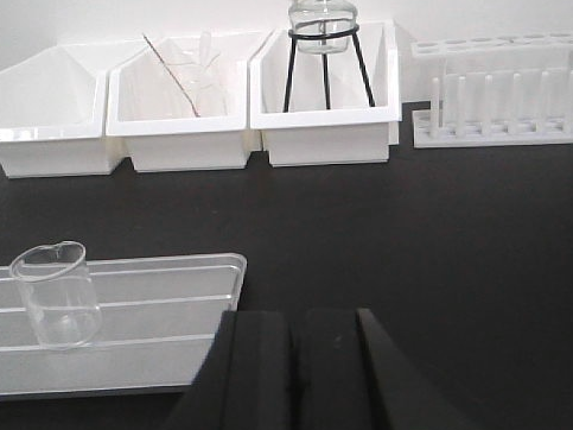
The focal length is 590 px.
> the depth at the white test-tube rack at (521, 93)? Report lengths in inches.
25.2 inches
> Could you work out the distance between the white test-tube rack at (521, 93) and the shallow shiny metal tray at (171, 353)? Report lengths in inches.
18.7 inches
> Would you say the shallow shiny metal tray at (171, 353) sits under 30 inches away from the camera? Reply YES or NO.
YES
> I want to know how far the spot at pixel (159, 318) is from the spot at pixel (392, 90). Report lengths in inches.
13.0 inches
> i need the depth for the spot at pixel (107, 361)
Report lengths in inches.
15.0 inches
